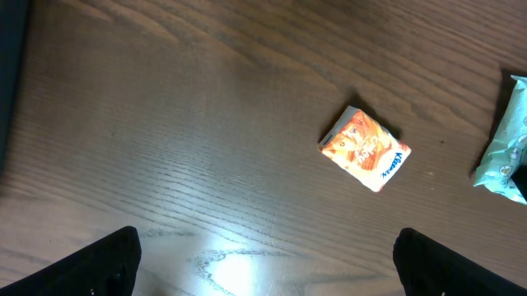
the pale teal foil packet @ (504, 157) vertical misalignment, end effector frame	5.9 cm down
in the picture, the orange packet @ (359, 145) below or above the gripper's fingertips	above
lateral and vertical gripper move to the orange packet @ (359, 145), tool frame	8.7 cm right, then 3.4 cm down
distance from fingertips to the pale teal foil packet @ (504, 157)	31.4 cm
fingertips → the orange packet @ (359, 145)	17.9 cm
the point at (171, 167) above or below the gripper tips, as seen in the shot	above
